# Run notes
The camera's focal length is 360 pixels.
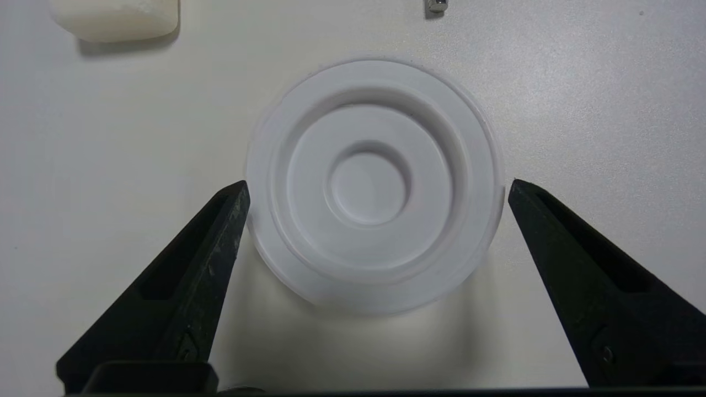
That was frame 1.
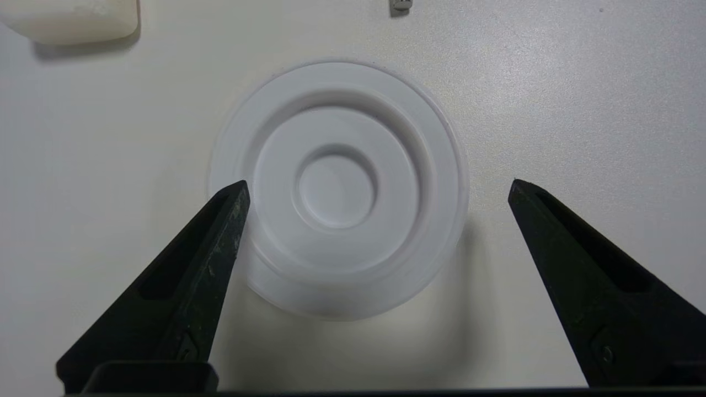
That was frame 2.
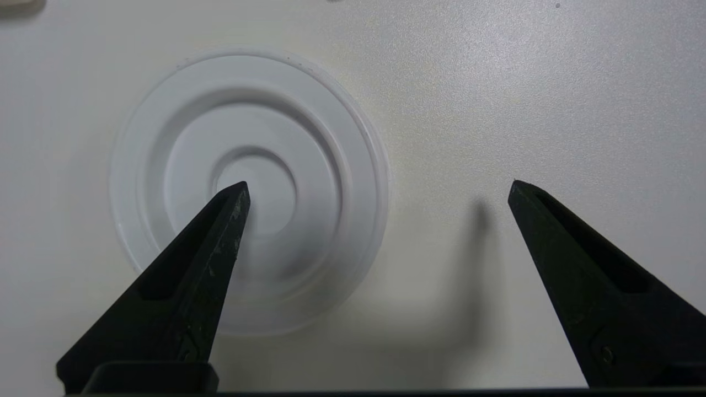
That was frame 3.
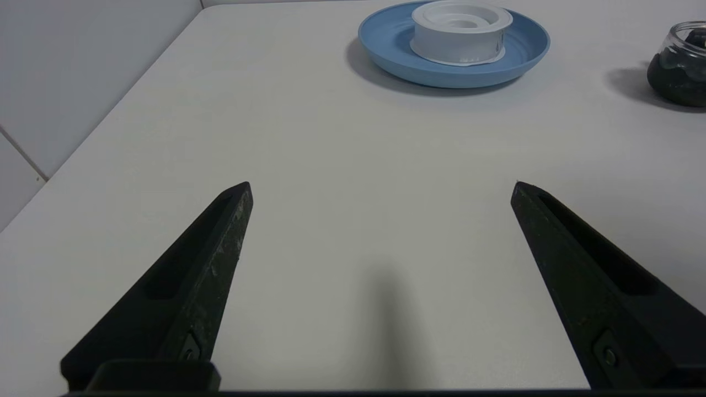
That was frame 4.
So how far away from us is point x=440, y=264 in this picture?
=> Approx. 207 mm.
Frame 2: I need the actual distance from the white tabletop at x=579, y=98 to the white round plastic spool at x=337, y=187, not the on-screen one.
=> Approx. 113 mm.
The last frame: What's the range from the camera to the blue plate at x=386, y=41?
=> Approx. 412 mm.
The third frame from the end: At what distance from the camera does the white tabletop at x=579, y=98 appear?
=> Approx. 154 mm.
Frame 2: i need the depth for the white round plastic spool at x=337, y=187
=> Approx. 156 mm.
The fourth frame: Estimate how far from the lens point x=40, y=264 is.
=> Approx. 218 mm.
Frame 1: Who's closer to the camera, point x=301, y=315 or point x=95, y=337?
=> Point x=95, y=337.
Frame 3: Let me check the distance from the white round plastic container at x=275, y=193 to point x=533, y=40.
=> Approx. 118 mm.
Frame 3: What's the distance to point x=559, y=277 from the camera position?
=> Approx. 94 mm.
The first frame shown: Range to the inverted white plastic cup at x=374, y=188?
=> Approx. 157 mm.
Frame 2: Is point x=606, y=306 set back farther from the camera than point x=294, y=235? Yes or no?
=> No.
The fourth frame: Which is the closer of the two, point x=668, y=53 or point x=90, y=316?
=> Point x=90, y=316.
